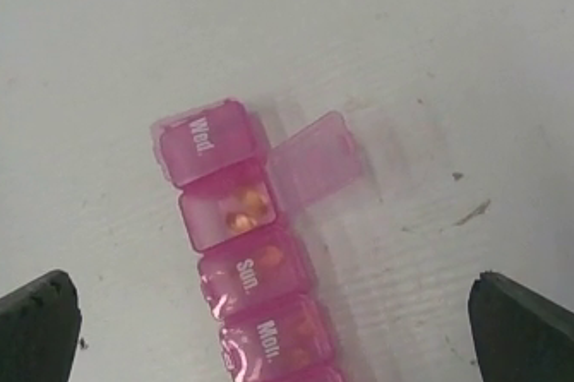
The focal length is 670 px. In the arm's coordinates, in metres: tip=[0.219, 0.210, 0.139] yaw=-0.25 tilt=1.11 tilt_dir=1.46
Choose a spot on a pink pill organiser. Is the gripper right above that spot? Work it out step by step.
Pink pill organiser: pixel (242, 187)
Going straight down, the gripper lands at: (362, 314)
Error right in the image: about -0.044 m
Error up in the image: about 0.050 m
Image right, in the arm's axes = (cos(yaw), sin(yaw)) = (cos(-0.25), sin(-0.25)) = (0.969, -0.247)
Image up, in the arm's axes = (-sin(yaw), cos(yaw)) = (0.247, 0.969)
Move = error right * image right + error up * image up = -0.044 * (0.969, -0.247) + 0.050 * (0.247, 0.969) = (-0.030, 0.059) m
New position = tip + move = (0.219, 0.210) + (-0.030, 0.059) = (0.189, 0.269) m
Length of the move = sqrt((-0.030)^2 + 0.059^2) = 0.066 m
Lined up (within 0.02 m)? 0.066 >= 0.02, so no
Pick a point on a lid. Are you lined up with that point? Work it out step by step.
Lid: pixel (316, 161)
Going straight down, the gripper lands at: (362, 314)
Error right in the image: about -0.014 m
Error up in the image: about 0.058 m
Image right, in the arm's axes = (cos(yaw), sin(yaw)) = (cos(-0.25), sin(-0.25)) = (0.969, -0.247)
Image up, in the arm's axes = (-sin(yaw), cos(yaw)) = (0.247, 0.969)
Move = error right * image right + error up * image up = -0.014 * (0.969, -0.247) + 0.058 * (0.247, 0.969) = (0.001, 0.060) m
New position = tip + move = (0.219, 0.210) + (0.001, 0.060) = (0.220, 0.270) m
Length of the move = sqrt(0.001^2 + 0.060^2) = 0.060 m
Lined up (within 0.02 m)? 0.060 >= 0.02, so no
